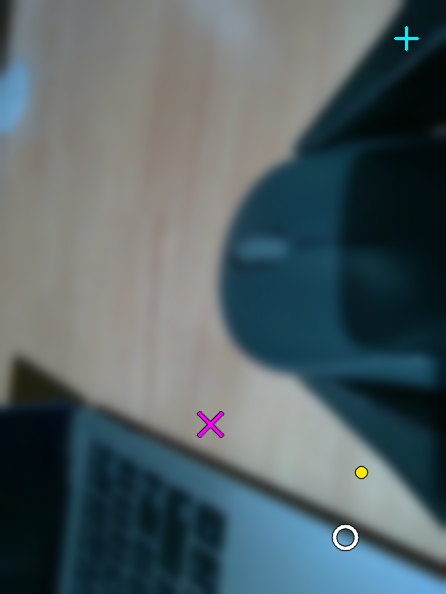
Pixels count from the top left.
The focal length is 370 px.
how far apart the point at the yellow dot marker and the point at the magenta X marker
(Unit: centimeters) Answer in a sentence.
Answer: Measured in 3D, the distance from the point at the yellow dot marker to the point at the magenta X marker is 7.9 cm.
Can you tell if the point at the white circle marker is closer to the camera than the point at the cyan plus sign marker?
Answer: No
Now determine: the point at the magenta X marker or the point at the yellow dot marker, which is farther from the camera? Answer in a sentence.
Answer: Of the point at the magenta X marker and the point at the yellow dot marker, the more remote from the camera is the point at the magenta X marker.
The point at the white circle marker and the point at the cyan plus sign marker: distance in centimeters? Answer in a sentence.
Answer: The real-world distance between the point at the white circle marker and the point at the cyan plus sign marker is approximately 14.8 cm.
